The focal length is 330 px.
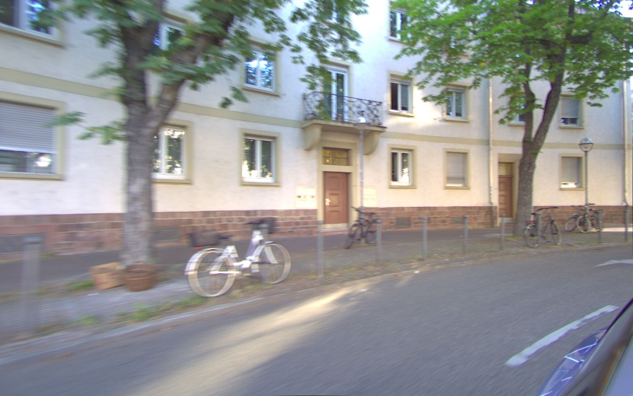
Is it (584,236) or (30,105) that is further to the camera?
(584,236)

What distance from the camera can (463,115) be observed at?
1527cm

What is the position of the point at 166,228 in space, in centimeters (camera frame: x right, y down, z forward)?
(-409, 92, 919)

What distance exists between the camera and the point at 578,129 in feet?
54.1

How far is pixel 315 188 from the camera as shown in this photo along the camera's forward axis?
1205 centimetres

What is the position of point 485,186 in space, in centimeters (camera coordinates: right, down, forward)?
(813, -33, 1536)

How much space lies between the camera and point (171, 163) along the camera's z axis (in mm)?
9874

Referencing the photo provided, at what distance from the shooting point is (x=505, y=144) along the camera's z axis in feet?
51.6

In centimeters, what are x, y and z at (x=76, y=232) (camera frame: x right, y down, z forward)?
(-563, 88, 782)

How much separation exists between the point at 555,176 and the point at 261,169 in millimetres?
14591

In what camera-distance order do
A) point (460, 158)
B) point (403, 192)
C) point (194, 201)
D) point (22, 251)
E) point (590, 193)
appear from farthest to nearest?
point (590, 193)
point (460, 158)
point (403, 192)
point (194, 201)
point (22, 251)

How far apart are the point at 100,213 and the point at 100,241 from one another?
2.16ft

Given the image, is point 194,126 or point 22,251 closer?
point 22,251

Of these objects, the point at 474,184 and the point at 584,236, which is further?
the point at 474,184

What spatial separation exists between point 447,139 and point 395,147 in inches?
107

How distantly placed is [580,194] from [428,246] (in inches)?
489

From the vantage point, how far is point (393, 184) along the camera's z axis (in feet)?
44.5

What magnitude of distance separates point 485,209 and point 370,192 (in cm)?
616

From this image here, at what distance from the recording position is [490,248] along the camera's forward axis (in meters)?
9.09

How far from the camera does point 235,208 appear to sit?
10421mm

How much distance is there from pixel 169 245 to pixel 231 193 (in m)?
2.35

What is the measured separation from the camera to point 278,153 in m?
11.3

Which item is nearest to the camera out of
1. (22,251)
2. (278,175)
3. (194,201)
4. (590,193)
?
(22,251)
